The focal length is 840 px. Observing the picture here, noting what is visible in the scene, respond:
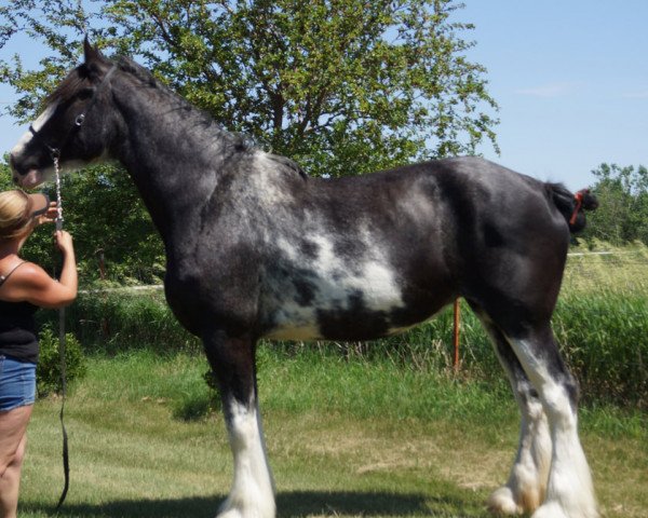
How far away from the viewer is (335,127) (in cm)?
1272

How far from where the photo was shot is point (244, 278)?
4566mm

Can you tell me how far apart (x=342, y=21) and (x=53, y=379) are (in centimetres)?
676

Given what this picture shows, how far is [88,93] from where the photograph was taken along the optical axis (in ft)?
16.0

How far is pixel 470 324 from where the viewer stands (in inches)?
368

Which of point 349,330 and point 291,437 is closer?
point 349,330

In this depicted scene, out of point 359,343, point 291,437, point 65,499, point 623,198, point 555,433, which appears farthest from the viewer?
point 623,198

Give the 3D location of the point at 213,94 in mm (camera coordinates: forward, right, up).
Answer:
(12656, -1676, 2493)

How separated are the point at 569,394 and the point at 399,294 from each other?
108 centimetres

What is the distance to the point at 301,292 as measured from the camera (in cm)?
459

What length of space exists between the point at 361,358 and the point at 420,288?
17.9 ft

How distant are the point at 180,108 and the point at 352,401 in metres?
4.46

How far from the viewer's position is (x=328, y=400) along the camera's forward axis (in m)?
8.74

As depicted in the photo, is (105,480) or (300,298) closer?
(300,298)

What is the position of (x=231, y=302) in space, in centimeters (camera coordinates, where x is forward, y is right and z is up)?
(454, -50, -24)

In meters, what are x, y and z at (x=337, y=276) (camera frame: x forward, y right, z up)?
(4.58, 0.07, -0.10)

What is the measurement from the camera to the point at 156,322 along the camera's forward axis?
1343 centimetres

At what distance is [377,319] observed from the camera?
4668 mm

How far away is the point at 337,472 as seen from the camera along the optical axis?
6.69m

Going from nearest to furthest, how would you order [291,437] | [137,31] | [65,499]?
[65,499], [291,437], [137,31]

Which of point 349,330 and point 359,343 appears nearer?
point 349,330

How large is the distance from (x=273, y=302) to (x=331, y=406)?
4.18m

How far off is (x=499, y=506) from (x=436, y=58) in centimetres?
1026
